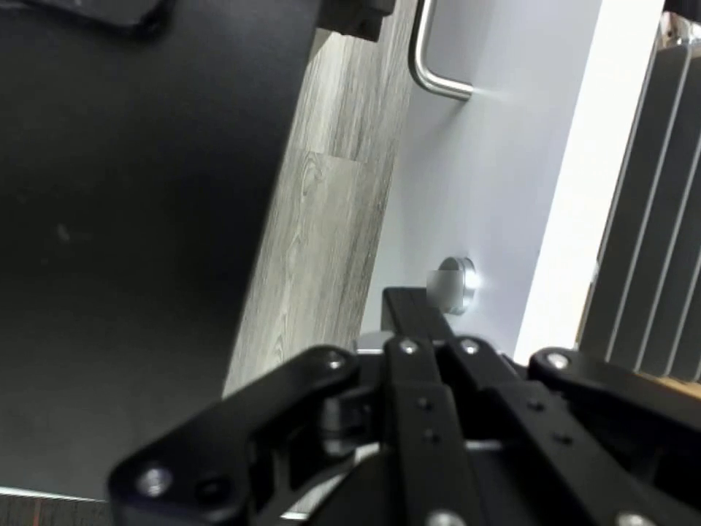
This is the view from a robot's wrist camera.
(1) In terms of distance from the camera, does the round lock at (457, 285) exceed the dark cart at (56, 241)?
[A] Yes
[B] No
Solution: A
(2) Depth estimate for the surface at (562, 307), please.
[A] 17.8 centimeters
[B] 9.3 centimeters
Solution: A
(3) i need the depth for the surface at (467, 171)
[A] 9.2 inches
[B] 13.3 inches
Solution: A
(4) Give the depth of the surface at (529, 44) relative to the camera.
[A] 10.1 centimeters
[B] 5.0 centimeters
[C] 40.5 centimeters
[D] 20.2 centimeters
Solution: D
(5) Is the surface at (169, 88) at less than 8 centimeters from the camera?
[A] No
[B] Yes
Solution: A
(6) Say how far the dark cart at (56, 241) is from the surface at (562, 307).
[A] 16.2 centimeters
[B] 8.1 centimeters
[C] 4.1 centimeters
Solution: A
